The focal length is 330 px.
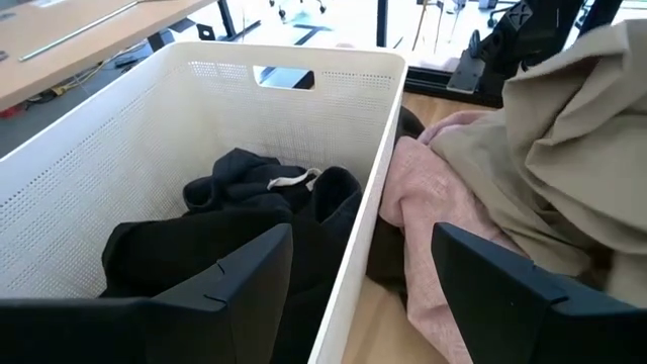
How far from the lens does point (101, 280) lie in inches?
13.59

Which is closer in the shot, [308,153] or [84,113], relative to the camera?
[84,113]

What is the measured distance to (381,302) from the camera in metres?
0.388

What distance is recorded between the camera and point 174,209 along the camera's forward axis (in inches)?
17.12

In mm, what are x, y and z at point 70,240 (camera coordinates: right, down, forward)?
(-244, 53, 309)

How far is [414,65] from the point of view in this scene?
2.463 feet

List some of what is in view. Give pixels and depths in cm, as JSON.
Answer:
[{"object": "bin", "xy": [334, 111], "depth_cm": 39.2}]

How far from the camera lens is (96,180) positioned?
1.069 ft

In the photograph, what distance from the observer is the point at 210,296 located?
0.200 feet

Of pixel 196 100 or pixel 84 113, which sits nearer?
pixel 84 113

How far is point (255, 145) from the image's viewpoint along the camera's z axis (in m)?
0.470

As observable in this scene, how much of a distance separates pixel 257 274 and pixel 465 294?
0.173 ft

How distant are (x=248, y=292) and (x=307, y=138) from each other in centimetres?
37.5

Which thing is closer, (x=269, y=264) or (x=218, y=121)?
(x=269, y=264)

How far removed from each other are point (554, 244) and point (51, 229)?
1.466 ft

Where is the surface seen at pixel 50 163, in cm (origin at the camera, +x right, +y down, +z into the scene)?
(-24.1, -1.9, 28.2)

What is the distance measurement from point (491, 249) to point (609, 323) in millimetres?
38

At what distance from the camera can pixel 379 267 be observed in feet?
1.289
